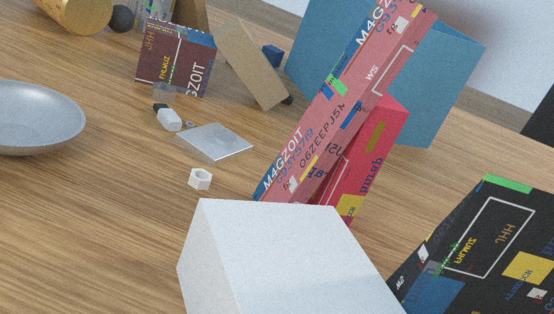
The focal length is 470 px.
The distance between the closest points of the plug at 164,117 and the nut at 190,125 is 1 centimetre.
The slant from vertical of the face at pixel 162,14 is 0°.
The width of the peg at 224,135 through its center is 3 centimetres.
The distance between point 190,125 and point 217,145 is 5 centimetres.
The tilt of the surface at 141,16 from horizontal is 90°.
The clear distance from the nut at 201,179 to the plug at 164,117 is 8 centimetres.
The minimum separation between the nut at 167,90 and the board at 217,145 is 6 centimetres.
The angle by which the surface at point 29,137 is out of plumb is 90°.
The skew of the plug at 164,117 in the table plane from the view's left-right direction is 53°.
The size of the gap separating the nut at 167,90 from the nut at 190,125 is 5 centimetres.
